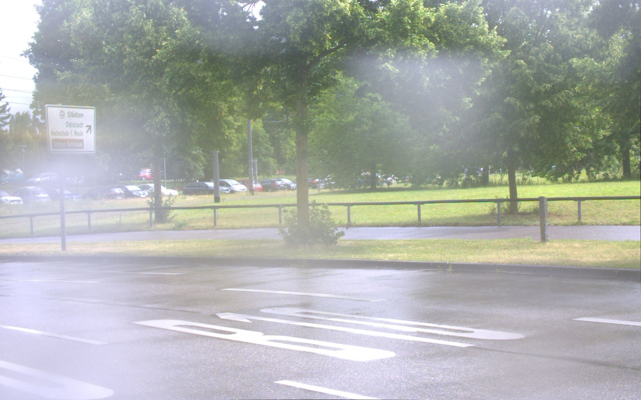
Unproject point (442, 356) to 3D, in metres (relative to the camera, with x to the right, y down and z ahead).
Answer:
(1.07, 1.38, 9.89)

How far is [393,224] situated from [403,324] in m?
19.0

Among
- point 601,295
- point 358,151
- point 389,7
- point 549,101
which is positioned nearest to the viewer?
point 601,295

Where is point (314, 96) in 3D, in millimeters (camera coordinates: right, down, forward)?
(-77, -2133, 24604)

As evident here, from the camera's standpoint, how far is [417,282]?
1692cm

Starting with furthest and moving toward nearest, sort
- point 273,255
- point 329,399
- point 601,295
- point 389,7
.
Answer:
point 389,7 > point 273,255 > point 601,295 > point 329,399

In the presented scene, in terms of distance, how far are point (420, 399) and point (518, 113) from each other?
878 inches

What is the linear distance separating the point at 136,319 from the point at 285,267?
359 inches

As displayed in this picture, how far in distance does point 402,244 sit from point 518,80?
8.92 meters

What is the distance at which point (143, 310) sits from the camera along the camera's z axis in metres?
14.2

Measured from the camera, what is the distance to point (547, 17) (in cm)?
3165

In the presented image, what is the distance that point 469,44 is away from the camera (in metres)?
24.1

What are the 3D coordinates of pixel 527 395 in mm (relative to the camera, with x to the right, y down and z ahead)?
(1455, 1382, 7968)

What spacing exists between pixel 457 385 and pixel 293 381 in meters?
1.24

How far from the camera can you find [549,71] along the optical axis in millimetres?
28620

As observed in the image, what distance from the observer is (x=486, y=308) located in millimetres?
13144

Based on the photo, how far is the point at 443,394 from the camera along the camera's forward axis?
8150 mm

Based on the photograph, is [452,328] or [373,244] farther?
[373,244]

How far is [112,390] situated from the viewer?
8.40 m

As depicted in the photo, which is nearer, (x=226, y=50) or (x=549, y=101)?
(x=226, y=50)

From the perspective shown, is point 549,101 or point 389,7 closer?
point 389,7

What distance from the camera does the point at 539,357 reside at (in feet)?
32.4

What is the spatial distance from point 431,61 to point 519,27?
276 inches
